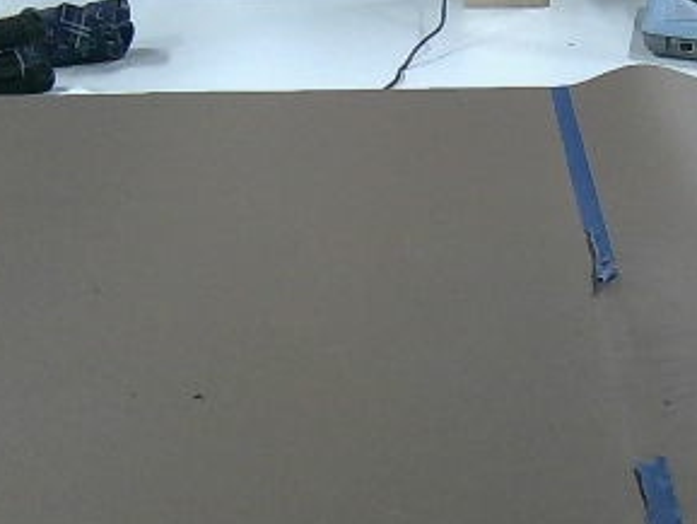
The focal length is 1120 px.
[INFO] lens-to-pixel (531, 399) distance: 364mm.
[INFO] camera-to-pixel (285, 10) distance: 1261mm.
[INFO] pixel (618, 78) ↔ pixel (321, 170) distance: 195mm.
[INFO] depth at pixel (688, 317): 404mm.
